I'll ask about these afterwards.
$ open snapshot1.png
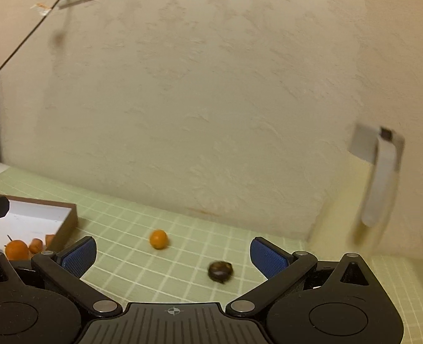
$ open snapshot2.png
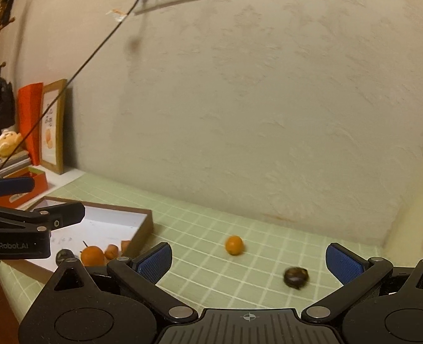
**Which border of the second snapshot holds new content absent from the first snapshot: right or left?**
left

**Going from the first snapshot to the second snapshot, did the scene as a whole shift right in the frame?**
yes

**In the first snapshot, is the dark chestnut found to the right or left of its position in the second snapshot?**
left

